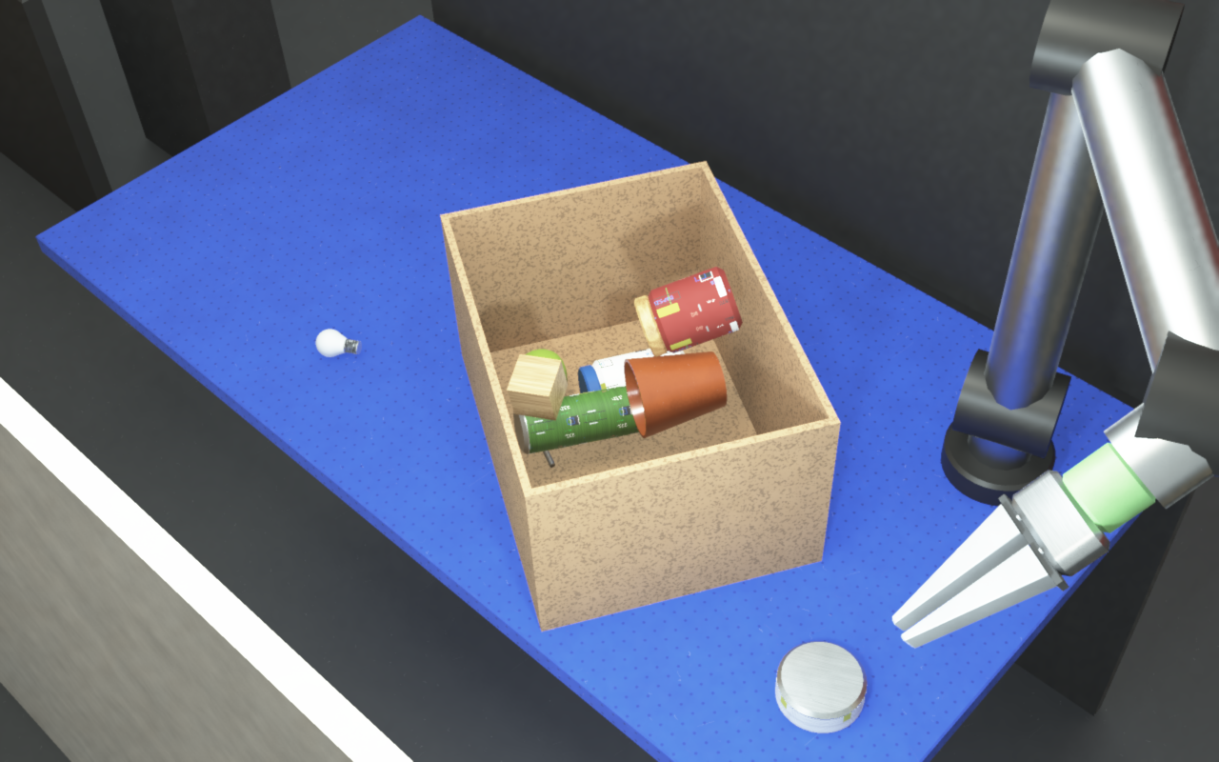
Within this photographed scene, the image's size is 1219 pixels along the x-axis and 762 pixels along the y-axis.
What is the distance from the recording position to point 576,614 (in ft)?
4.709

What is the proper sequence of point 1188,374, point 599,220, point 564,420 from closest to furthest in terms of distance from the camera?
point 1188,374 < point 564,420 < point 599,220

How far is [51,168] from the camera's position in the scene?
2.828 metres

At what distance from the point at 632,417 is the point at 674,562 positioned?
6.96 inches

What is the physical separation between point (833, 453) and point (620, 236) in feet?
1.332

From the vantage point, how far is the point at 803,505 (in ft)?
4.611

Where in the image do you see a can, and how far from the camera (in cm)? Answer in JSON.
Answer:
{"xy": [820, 687], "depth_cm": 134.8}

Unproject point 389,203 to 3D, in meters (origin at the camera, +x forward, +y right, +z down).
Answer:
(1.896, -0.290, -0.235)

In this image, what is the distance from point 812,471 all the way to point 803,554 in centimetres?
13.5

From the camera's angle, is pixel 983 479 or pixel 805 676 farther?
pixel 983 479

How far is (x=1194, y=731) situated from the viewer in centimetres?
203.6

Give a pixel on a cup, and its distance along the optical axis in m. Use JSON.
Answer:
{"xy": [673, 390], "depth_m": 1.442}

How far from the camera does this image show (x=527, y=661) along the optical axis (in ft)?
7.047

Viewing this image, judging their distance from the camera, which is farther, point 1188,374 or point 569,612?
point 569,612

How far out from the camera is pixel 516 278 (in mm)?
1627

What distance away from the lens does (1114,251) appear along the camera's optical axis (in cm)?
155.1

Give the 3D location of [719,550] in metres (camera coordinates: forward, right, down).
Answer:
(1.422, 0.109, 0.168)

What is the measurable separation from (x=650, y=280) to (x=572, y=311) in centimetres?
9.9

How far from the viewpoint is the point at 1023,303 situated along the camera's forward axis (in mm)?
1346
